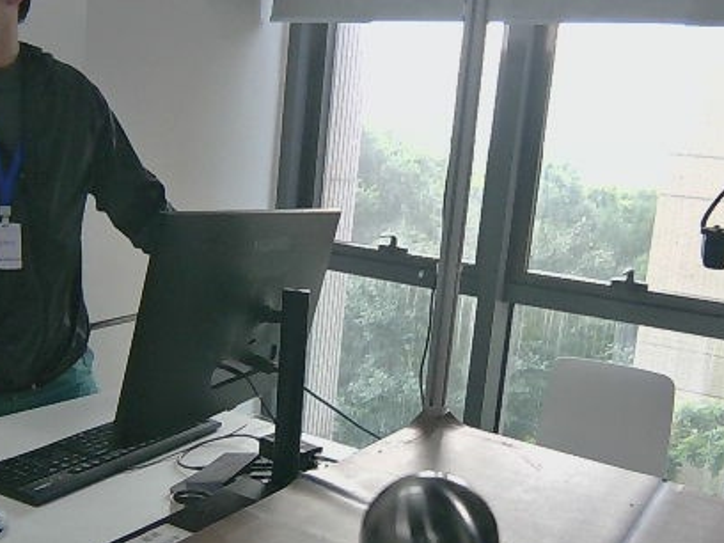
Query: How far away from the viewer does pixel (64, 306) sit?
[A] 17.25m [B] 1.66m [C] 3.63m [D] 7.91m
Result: B
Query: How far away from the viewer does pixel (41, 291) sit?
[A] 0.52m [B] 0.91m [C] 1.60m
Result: C
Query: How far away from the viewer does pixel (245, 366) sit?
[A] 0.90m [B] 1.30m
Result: B
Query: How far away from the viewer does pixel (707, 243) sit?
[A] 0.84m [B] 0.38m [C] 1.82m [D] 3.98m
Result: A
